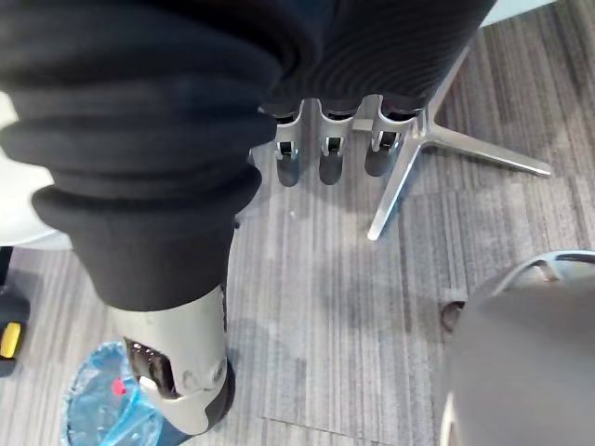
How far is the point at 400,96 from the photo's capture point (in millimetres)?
71

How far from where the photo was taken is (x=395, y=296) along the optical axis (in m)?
0.576

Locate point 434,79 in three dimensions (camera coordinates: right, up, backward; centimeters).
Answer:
(3.3, 3.6, -6.4)

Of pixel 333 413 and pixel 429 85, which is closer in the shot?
pixel 429 85

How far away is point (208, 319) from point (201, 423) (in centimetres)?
3.1

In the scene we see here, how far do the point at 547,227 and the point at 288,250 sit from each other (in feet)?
1.669

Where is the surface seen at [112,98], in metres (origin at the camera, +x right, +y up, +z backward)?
(-0.023, 0.018, -0.037)

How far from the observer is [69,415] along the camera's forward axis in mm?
502

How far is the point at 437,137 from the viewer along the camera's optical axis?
21.99 inches

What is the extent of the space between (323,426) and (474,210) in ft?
1.736

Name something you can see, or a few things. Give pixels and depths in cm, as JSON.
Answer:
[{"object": "small bin", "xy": [107, 409], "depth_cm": 52.4}]

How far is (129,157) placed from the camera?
4.1 cm

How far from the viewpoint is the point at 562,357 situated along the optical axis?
5.81 inches

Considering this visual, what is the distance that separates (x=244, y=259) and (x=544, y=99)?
0.740 metres

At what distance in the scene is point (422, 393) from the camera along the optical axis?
20.37 inches

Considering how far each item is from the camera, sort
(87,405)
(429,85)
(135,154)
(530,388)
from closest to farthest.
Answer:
(135,154) → (429,85) → (530,388) → (87,405)

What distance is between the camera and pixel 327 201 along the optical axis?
27.34 inches

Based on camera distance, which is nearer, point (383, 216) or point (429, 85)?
point (429, 85)
